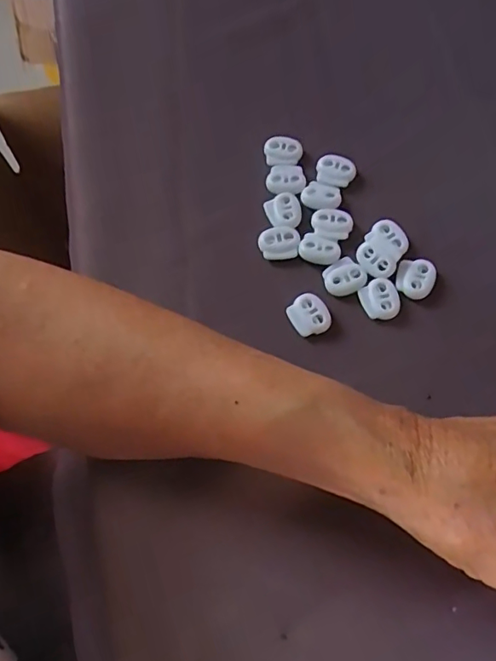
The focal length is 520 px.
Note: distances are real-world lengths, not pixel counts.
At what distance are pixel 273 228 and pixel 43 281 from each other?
12.4 centimetres

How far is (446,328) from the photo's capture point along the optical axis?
271mm

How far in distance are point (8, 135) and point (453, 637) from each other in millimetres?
725

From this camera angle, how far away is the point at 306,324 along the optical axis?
26.6cm

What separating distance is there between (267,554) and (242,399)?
0.08 m

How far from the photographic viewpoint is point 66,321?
0.700ft

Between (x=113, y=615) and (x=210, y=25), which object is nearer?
(x=113, y=615)

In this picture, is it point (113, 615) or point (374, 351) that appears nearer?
point (113, 615)

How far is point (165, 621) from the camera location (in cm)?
22.1

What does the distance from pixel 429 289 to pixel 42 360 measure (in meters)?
0.19

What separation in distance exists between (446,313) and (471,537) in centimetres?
13.2

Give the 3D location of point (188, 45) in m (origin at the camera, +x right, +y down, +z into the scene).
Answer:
(-0.041, -0.198, 0.363)

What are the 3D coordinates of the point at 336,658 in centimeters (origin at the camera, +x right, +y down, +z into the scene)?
(3.6, 13.4, 21.4)

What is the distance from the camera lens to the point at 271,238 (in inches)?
11.19

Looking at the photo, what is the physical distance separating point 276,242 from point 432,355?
0.10 meters

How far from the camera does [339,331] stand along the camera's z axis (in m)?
0.27

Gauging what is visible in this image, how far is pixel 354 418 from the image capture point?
18.5 cm

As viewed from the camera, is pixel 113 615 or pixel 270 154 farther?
pixel 270 154

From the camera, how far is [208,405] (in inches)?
7.78

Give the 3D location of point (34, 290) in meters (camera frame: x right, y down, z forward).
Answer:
(-0.090, -0.017, 0.220)

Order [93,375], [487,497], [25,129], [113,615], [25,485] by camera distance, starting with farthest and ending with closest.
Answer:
[25,129]
[25,485]
[113,615]
[93,375]
[487,497]

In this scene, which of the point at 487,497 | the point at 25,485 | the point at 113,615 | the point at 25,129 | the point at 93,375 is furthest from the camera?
the point at 25,129

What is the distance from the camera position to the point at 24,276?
226mm
